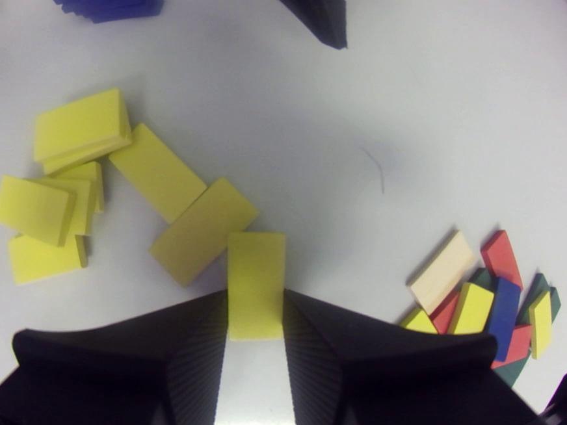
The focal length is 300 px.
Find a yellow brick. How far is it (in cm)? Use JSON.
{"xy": [222, 213], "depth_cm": 11.4}
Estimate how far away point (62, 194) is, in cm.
9.3
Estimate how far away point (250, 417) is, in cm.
11.1
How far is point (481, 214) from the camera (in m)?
0.126
